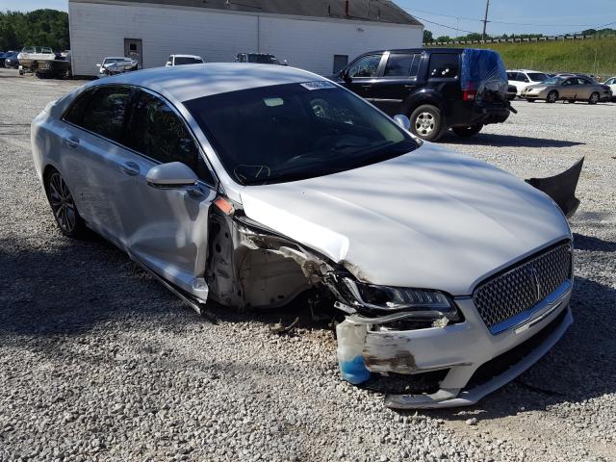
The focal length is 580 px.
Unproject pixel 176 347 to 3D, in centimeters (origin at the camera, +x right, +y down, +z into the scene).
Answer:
(-79, 70, 351)

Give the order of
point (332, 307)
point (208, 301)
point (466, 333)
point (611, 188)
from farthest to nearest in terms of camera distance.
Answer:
1. point (611, 188)
2. point (208, 301)
3. point (332, 307)
4. point (466, 333)

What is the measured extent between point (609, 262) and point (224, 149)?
3.29 m

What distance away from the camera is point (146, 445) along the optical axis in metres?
2.66

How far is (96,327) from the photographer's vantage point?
149 inches

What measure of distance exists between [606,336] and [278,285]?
79.8 inches

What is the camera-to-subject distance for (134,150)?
14.1ft

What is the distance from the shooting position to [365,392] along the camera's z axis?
304cm

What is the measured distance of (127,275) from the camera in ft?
15.2

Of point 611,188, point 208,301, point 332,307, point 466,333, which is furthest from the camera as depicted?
point 611,188

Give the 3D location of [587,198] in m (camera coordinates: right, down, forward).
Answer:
(3.33, -0.38, 6.96)

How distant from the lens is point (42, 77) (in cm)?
3769

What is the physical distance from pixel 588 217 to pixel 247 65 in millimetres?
3900

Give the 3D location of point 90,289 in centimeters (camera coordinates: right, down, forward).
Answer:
(-163, 44, 439)

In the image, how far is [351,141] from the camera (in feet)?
13.3

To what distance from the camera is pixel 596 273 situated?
4.54m

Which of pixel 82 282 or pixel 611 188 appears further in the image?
pixel 611 188

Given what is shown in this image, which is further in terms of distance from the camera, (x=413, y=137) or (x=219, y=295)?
(x=413, y=137)

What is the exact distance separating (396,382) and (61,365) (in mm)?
1889

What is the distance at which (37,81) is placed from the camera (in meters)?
34.2

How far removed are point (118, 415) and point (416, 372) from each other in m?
1.47

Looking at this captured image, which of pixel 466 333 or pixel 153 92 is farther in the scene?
pixel 153 92

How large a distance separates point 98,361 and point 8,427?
66 cm
